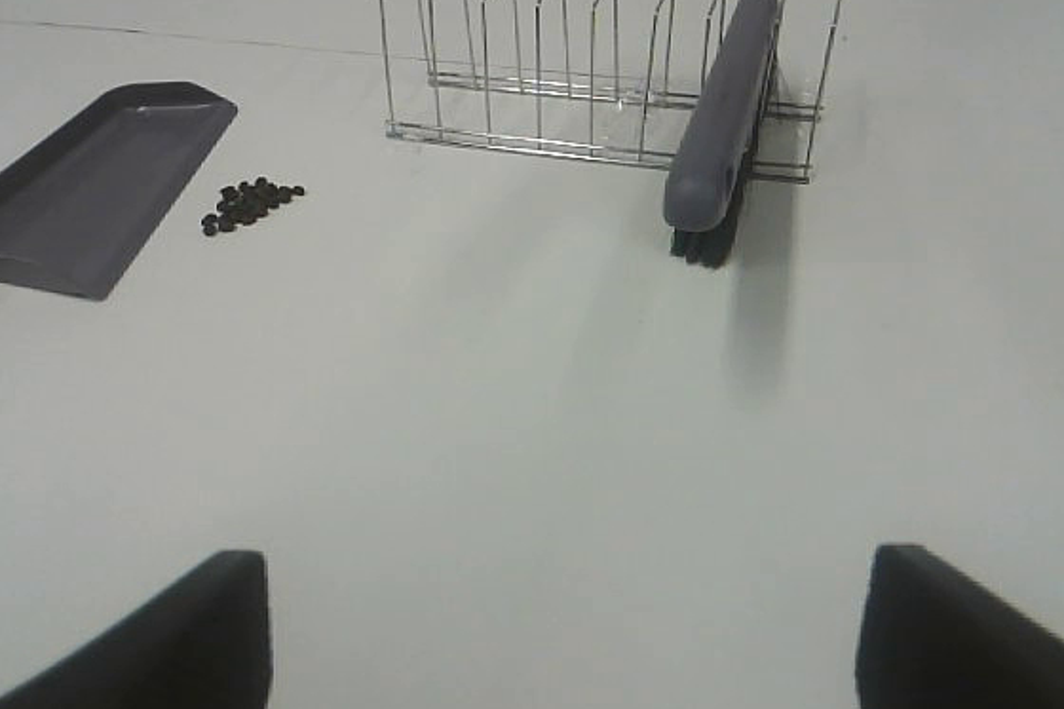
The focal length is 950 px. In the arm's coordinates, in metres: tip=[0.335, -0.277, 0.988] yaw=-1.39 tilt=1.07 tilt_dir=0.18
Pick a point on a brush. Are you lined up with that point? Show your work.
Brush: at (722, 113)
Spot straight below the gripper: below the picture
Error right in the picture ~ 0.091 m
Error up in the picture ~ 0.359 m
Picture right, in the arm's axes = (cos(yaw), sin(yaw)) = (cos(-1.39), sin(-1.39)) = (0.180, -0.984)
Picture up, in the arm's axes = (-sin(yaw), cos(yaw)) = (0.984, 0.180)
Move = error right * picture right + error up * picture up = 0.091 * (0.180, -0.984) + 0.359 * (0.984, 0.180) = (0.370, -0.025) m
Goal = tip + move = (0.335, -0.277) + (0.370, -0.025) = (0.705, -0.302) m
Distance to move = sqrt(0.370**2 + (-0.025)**2) = 0.371 m
Lined up (within 0.02 m)? 0.371 >= 0.02, so no
